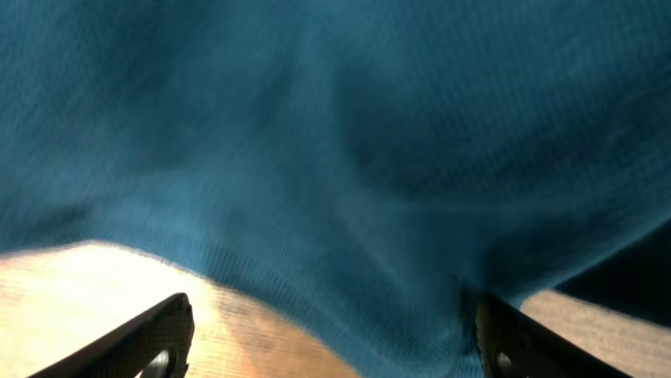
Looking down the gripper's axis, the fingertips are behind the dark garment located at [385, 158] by 2.6 centimeters.
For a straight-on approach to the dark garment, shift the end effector 1.6 centimeters right and 3.5 centimeters up.
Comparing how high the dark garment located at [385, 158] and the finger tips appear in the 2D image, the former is higher.
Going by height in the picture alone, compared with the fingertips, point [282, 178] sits higher.
